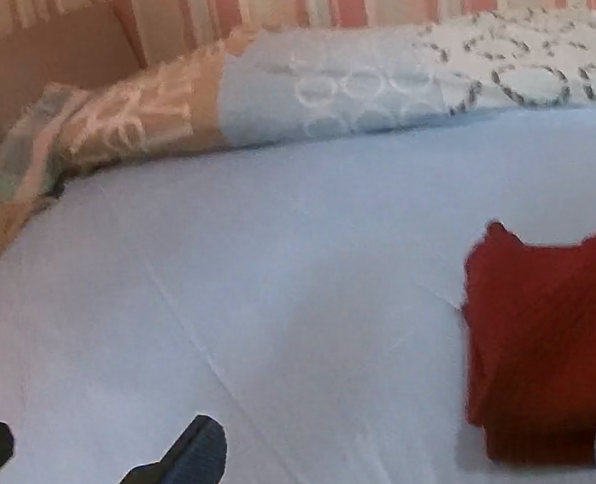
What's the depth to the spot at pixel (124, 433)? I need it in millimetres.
423 millimetres
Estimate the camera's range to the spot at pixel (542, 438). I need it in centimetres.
27.6 centimetres
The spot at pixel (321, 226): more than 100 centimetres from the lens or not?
No
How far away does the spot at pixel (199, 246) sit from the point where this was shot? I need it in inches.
27.8 inches
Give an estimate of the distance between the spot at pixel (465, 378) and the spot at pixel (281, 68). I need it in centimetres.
85.0 centimetres
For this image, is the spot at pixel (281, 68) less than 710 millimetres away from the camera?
No
